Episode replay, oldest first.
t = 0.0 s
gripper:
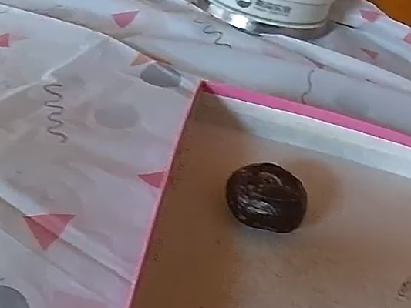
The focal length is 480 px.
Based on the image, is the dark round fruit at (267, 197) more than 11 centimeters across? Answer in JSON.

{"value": false}

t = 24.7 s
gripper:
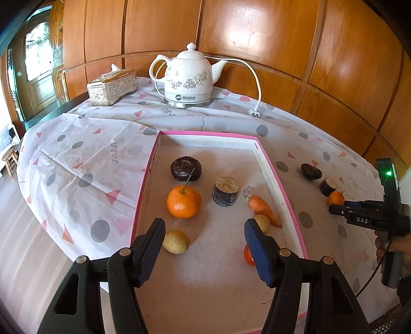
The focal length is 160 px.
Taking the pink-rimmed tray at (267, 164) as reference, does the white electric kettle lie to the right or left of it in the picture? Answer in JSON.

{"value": "left"}

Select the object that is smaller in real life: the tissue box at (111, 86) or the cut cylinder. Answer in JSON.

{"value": "cut cylinder"}

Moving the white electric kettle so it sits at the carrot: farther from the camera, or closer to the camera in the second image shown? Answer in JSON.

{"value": "closer"}

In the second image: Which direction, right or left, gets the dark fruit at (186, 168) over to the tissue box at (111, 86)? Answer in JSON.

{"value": "left"}

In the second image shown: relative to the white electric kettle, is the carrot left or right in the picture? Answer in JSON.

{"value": "right"}

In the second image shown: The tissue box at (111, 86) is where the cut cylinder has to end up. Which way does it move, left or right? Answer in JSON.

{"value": "left"}

